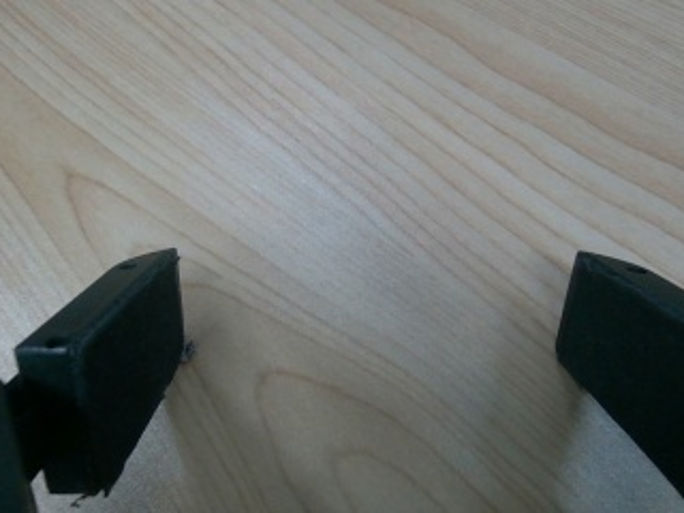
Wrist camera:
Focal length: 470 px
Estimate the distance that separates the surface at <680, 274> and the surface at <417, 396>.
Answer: roughly 7.1 cm
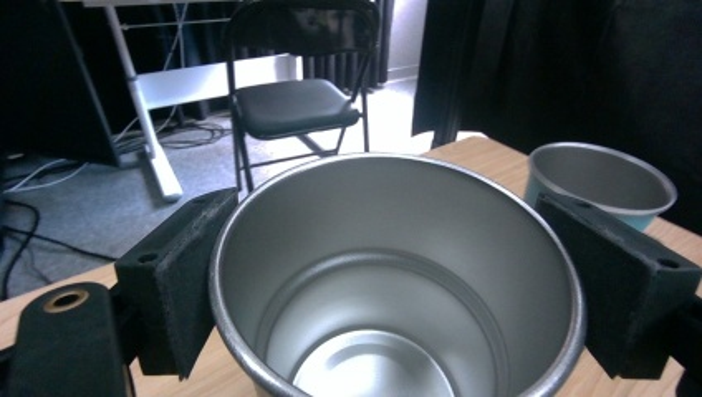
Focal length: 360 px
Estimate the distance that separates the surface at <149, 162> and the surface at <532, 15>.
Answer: roughly 176.3 cm
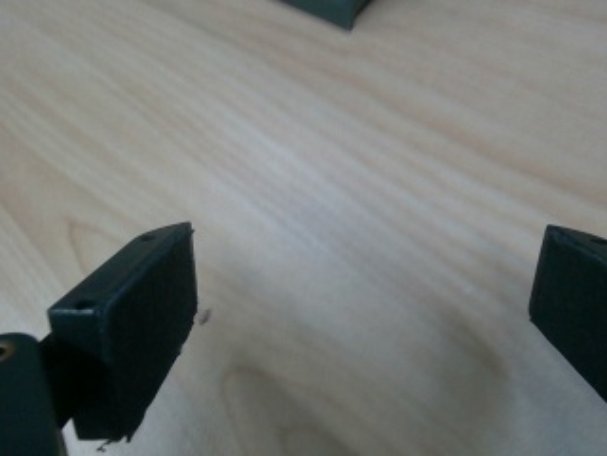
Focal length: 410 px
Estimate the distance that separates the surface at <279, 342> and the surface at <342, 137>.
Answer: roughly 8.0 cm
